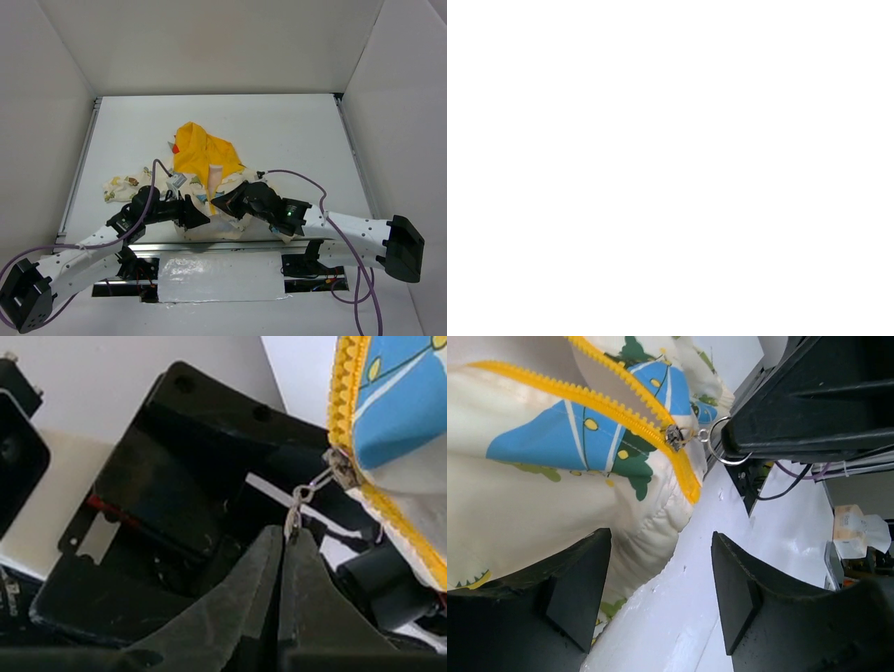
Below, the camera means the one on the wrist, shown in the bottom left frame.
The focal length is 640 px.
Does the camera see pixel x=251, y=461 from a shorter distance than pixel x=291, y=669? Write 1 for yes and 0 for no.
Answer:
0
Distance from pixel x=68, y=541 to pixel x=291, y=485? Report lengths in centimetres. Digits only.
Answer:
8.3
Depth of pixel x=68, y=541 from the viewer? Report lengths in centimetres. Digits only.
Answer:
23.1
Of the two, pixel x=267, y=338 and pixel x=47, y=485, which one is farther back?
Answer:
pixel x=267, y=338
